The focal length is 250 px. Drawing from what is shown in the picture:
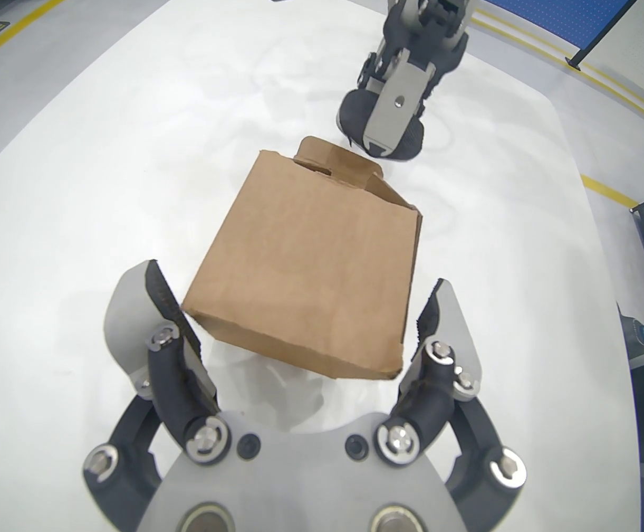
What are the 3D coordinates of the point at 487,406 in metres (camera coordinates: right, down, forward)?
(0.118, 0.100, 0.178)

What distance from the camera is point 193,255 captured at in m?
0.167

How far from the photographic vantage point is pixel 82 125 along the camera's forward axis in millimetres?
182

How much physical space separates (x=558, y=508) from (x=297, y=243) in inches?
10.33

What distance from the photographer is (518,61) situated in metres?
1.910

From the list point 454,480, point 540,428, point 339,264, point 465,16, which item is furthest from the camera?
point 540,428

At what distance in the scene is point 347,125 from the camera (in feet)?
0.473

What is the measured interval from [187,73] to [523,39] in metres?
3.151

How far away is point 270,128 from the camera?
229mm

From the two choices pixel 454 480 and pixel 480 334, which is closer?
pixel 454 480

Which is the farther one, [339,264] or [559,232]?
[559,232]

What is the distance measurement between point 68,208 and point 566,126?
249.0cm

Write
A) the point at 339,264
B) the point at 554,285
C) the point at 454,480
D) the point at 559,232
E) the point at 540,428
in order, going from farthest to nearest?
the point at 559,232
the point at 554,285
the point at 540,428
the point at 339,264
the point at 454,480

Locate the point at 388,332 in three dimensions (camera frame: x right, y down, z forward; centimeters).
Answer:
(2.4, 2.4, 9.2)

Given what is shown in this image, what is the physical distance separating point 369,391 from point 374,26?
47.2cm

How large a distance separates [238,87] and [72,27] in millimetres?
1808

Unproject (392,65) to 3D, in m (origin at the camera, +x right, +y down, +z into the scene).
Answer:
(0.037, -0.104, 0.130)

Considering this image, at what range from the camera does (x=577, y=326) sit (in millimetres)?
234

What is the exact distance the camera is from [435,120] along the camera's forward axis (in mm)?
301

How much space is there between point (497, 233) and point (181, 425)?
293 mm

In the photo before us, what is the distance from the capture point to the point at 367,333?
0.090 metres

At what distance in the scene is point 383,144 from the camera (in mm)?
140

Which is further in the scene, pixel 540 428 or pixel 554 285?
pixel 554 285
